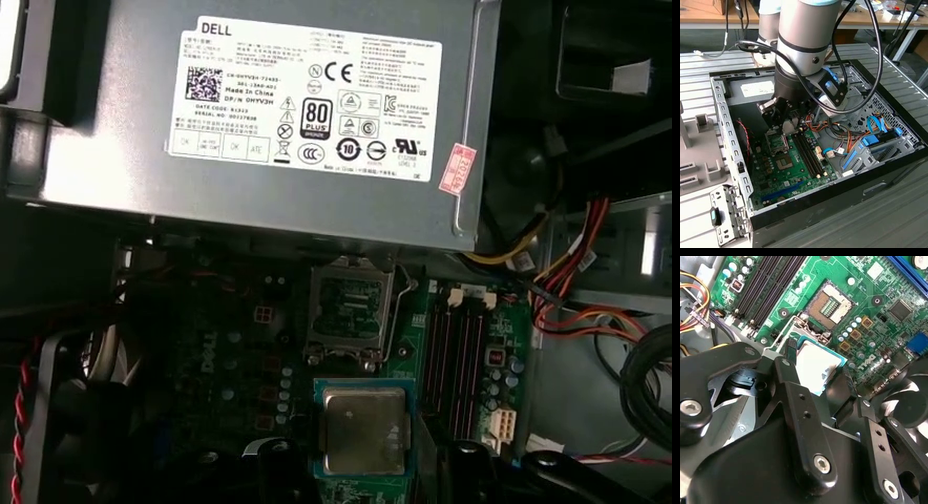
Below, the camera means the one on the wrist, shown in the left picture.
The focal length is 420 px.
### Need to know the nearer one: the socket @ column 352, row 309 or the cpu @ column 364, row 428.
The cpu.

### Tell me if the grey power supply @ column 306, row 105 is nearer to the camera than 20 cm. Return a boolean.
True

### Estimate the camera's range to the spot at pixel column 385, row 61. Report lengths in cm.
12.3 cm.

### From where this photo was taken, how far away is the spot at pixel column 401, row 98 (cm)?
12.3 cm.

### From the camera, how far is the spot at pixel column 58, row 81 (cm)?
11.3 cm.

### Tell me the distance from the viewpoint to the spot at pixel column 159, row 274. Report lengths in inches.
9.4 in.

